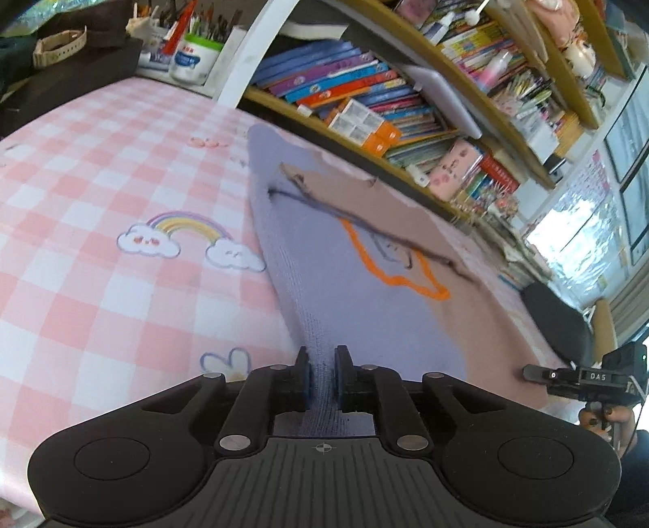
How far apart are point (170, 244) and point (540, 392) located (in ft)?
1.277

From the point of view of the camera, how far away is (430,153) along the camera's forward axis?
2.300 ft

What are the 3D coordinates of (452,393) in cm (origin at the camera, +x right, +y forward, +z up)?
(3.9, 8.2, -3.4)

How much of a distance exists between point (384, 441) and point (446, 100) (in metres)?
0.680

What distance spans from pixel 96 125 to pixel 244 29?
0.400 metres

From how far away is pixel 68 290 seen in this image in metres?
0.113

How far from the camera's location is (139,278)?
14.6cm

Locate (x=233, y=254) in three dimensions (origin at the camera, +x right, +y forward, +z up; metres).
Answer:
(-0.064, 0.206, 0.019)

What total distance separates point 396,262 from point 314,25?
1.586ft

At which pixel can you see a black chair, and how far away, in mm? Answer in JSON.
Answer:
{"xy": [556, 325], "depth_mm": 582}

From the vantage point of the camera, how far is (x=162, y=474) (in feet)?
0.144

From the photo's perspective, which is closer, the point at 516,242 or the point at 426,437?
the point at 426,437

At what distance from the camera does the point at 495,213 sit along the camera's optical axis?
2.564ft

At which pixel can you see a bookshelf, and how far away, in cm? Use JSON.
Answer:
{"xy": [385, 101], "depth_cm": 59.8}

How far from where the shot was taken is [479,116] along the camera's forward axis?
675 mm

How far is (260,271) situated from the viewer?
0.209 metres

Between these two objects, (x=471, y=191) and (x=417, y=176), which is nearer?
(x=417, y=176)

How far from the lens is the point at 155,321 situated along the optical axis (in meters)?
0.136

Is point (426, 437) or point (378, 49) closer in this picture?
point (426, 437)
